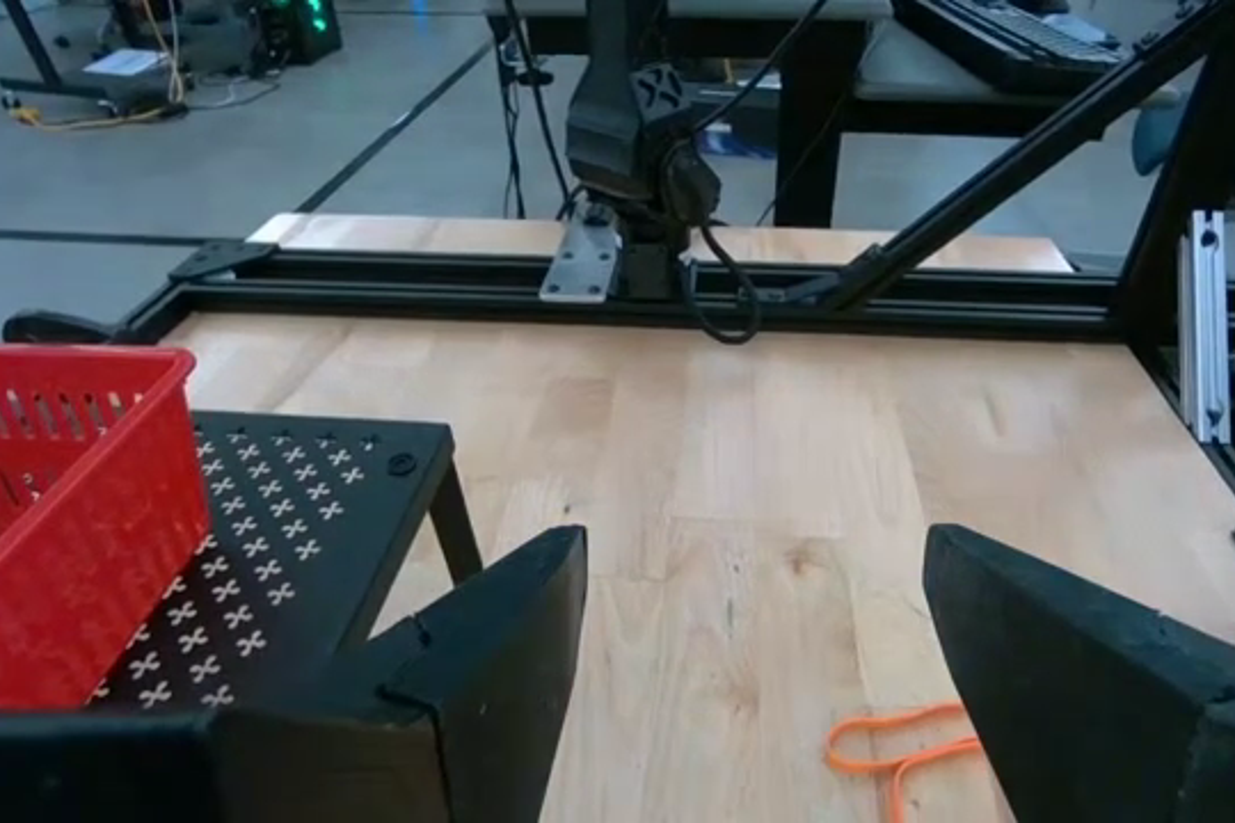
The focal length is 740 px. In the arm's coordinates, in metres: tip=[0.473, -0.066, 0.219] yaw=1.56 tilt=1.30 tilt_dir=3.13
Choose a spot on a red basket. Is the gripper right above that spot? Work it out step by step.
Red basket: at (81, 522)
Spot straight below the gripper: below the picture
Error right in the picture ≈ -0.145 m
Error up in the picture ≈ 0.040 m
Picture right, in the arm's axes = (cos(yaw), sin(yaw)) = (cos(1.56), sin(1.56)) = (0.011, 1.000)
Picture up, in the arm's axes = (-sin(yaw), cos(yaw)) = (-1.000, 0.011)
Move = error right · picture right + error up · picture up = -0.145 · (0.011, 1.000) + 0.040 · (-1.000, 0.011) = (-0.042, -0.145) m
New position = tip + move = (0.473, -0.066) + (-0.042, -0.145) = (0.431, -0.211) m
Distance to move = √((-0.042)² + (-0.145)²) = 0.151 m
Lined up (within 0.02 m)? 0.151 ≥ 0.02, so no
